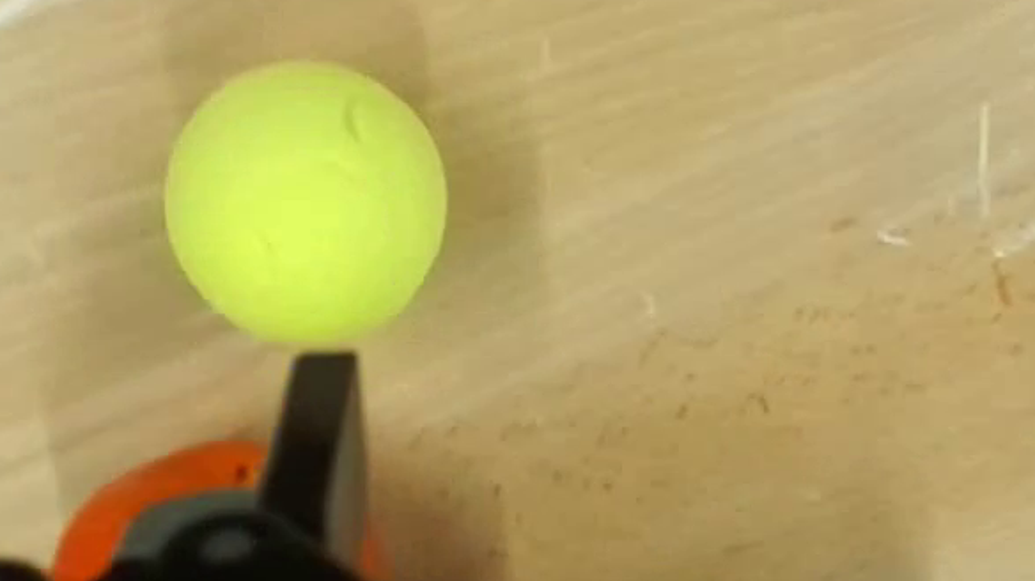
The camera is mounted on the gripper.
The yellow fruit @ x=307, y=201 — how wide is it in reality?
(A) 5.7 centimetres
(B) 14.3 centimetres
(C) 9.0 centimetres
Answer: A
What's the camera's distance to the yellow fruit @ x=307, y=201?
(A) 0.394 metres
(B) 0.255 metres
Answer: B
